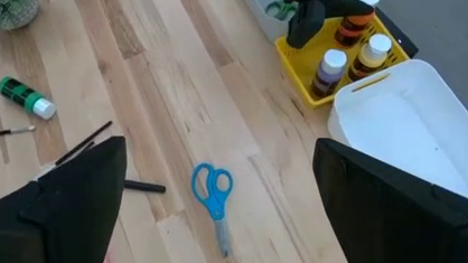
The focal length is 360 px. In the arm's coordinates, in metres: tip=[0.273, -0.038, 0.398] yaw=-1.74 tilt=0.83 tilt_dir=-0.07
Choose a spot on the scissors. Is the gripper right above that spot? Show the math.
Scissors: pixel (213, 200)
Spot straight below the gripper: (229, 244)
Offset right in the image ~ -0.021 m
Offset up in the image ~ 0.055 m
Image right, in the arm's axes = (cos(yaw), sin(yaw)) = (cos(-1.74), sin(-1.74)) = (-0.168, -0.986)
Image up, in the arm's axes = (-sin(yaw), cos(yaw)) = (0.986, -0.168)
Move = offset right * image right + offset up * image up = -0.021 * (-0.168, -0.986) + 0.055 * (0.986, -0.168) = (0.058, 0.011) m
Goal = tip + move = (0.273, -0.038) + (0.058, 0.011) = (0.331, -0.027) m
Length of the move = sqrt(0.058**2 + 0.011**2) = 0.059 m
Lined up (within 0.02 m)? 0.059 >= 0.02, so no
